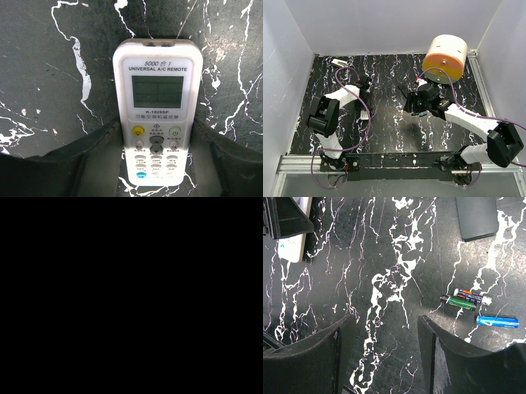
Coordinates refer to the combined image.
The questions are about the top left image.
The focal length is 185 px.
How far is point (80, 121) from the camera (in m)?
0.15
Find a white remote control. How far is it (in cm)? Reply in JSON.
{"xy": [157, 90], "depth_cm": 10.8}
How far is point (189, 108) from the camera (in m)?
0.12
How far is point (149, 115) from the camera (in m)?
0.12
